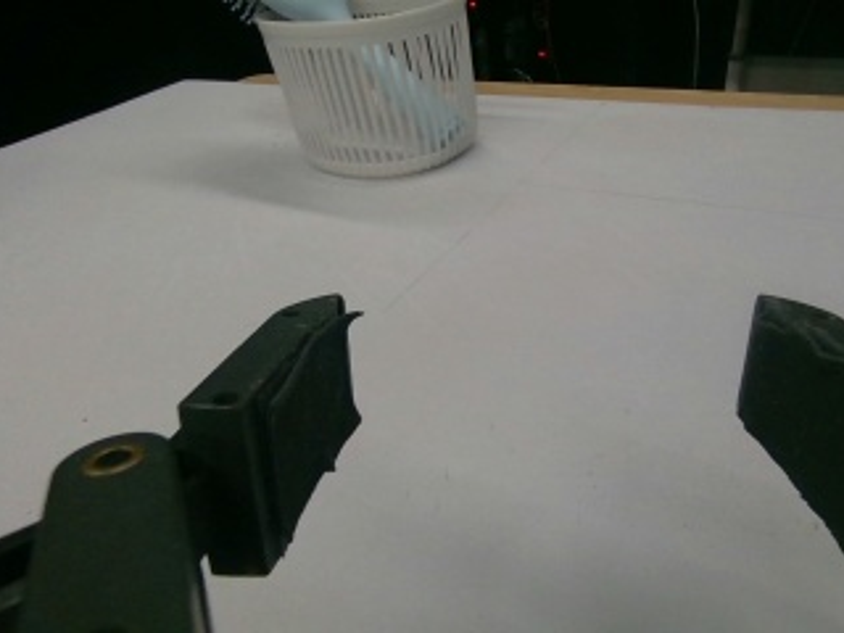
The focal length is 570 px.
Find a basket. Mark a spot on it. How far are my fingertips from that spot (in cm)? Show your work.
Where the fingertips would meet: at (545, 360), depth ≈ 11.2 cm
Basket: at (375, 72), depth ≈ 31.6 cm
Forward = object depth − fingertip depth = 31.6 − 11.2 = 20.4 cm
Right of the fingertips ≈ -7.7 cm
Down from the fingertips ≈ -14.4 cm
Distance = √(forward² + right² + down²) = √(20.4² + (-7.7)² + (-14.4)²) = 26.1 cm
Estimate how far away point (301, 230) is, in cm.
31.8
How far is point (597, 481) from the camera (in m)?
0.169
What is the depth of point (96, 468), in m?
0.065
